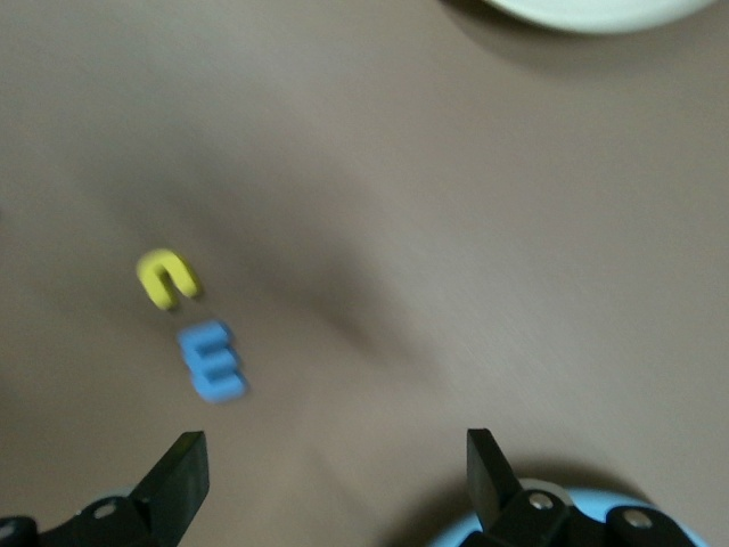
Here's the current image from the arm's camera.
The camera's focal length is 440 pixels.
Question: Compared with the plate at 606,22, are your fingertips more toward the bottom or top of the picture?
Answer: bottom

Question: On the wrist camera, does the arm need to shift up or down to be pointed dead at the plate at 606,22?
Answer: up

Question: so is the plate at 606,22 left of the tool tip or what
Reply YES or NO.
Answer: NO

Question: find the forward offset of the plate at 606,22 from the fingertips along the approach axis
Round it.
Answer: 2 inches

